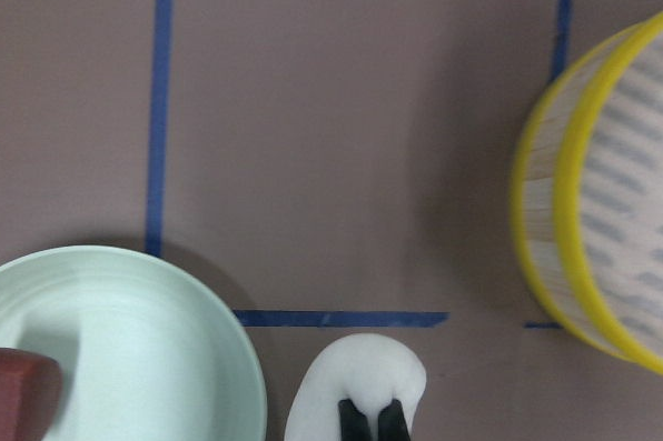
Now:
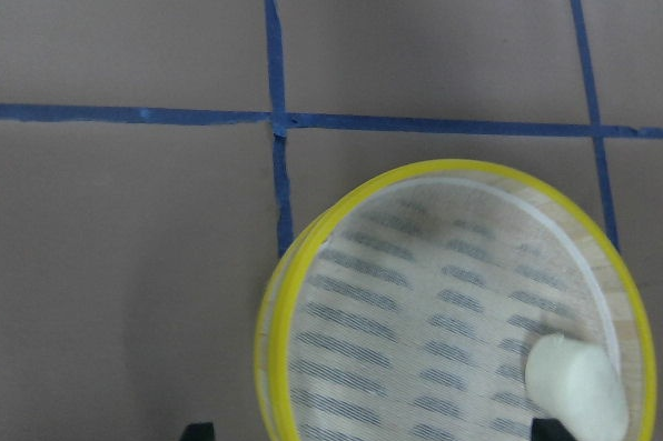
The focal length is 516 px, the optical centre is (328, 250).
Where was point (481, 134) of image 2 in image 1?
out of view
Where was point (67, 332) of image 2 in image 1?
[368, 129]
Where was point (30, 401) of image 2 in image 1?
[337, 183]
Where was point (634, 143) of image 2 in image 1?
out of view
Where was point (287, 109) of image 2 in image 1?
out of view
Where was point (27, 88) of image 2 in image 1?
out of view
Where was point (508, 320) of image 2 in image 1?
out of view
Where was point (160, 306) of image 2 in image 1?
[444, 116]
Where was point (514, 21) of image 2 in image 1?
out of view
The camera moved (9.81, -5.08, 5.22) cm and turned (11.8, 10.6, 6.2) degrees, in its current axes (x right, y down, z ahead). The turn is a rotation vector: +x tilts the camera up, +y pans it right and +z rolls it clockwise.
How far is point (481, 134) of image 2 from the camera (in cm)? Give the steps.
In image 1: out of view, so can't triangulate
Depth ≈ 36.0 cm
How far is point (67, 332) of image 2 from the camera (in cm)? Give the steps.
In image 1: (368, 129)
Lens distortion: small
Corrected for the turn = (368, 129) rotated by (-11.8, -10.6, -6.2) degrees = (265, 239)
Parallax in x = 265 - 67 = 198 px
Pixels from centre = 265 - 328 = -63 px
Depth = (focal length × move right - pixels from centre × move ahead) / parallax = (516 × 9.81 - (-63) × 5.22) / 198 = (5061.96 - (-328.86)) / 198 = 5390.82 / 198 = 27.2 cm
